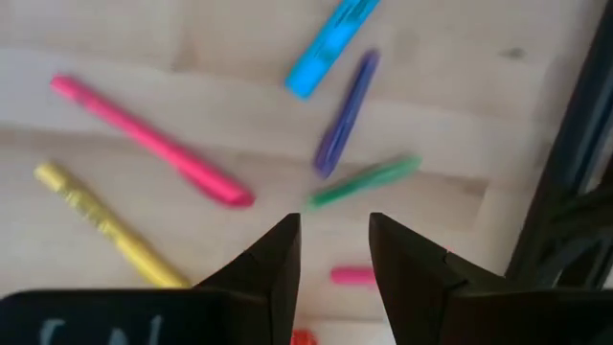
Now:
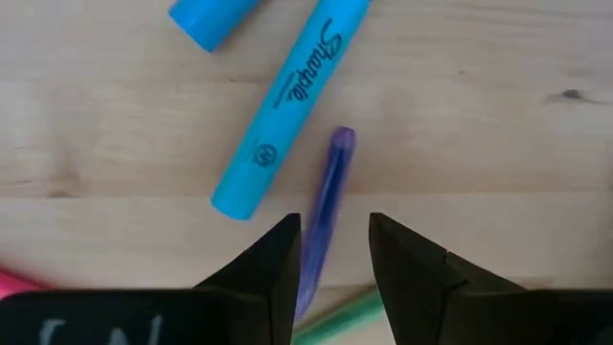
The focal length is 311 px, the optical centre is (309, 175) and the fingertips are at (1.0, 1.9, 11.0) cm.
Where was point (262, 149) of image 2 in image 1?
[324, 51]
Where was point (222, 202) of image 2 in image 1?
[293, 81]
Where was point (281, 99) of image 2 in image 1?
[341, 20]
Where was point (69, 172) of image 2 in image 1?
[188, 51]
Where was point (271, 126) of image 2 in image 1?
[331, 38]
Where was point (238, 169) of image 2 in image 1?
[306, 61]
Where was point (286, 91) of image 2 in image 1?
[346, 15]
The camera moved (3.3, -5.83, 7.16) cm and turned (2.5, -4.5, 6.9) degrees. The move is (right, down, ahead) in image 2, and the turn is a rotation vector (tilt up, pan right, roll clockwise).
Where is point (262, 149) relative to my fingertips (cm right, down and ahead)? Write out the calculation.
Same point in image 1: (324, 51)
Lens distortion: small
With the camera's turn undone = (324, 51) rotated by (-2.5, 4.5, -6.9) degrees = (334, 64)
Disparity in y = 64 - 149 = -85 px
Pixels from centre = 64 - 175 = -111 px
Depth = (focal length * move down - pixels from centre * move ahead) / disparity = (311 * (-5.83) - (-111) * 7.16) / (-85) = (-1813.13 - (-794.76)) / (-85) = -1018.37 / (-85) = 12.0 cm
Right of the camera = (x - centre x) * depth / focal length = (262 - 309) * 12.0 / 311 = -1.8 cm
Down from the camera = (y - centre y) * depth / focal length = (149 - 175) * 12.0 / 311 = -1.0 cm
Offset = (right, down, depth) - fingertips = (-1.8, -1.0, 12.0) - (1.0, 1.9, 11.0) = (-2.8, -2.9, 1.0) cm
If I closed now, would that point be between the fingertips? no
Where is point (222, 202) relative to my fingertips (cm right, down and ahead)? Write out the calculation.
Same point in image 1: (293, 81)
Lens distortion: small
With the camera's turn undone = (293, 81) rotated by (-2.5, 4.5, -6.9) degrees = (307, 97)
Disparity in y = 97 - 202 = -105 px
Pixels from centre = 97 - 175 = -78 px
Depth = (focal length * move down - pixels from centre * move ahead) / disparity = (311 * (-5.83) - (-78) * 7.16) / (-105) = (-1813.13 - (-558.48)) / (-105) = -1254.65 / (-105) = 11.9 cm
Right of the camera = (x - centre x) * depth / focal length = (222 - 309) * 11.9 / 311 = -3.3 cm
Down from the camera = (y - centre y) * depth / focal length = (202 - 175) * 11.9 / 311 = 1.0 cm
Offset = (right, down, depth) - fingertips = (-3.3, 1.0, 11.9) - (1.0, 1.9, 11.0) = (-4.3, -0.9, 0.9) cm
If I closed now, would that point be between the fingertips? maybe
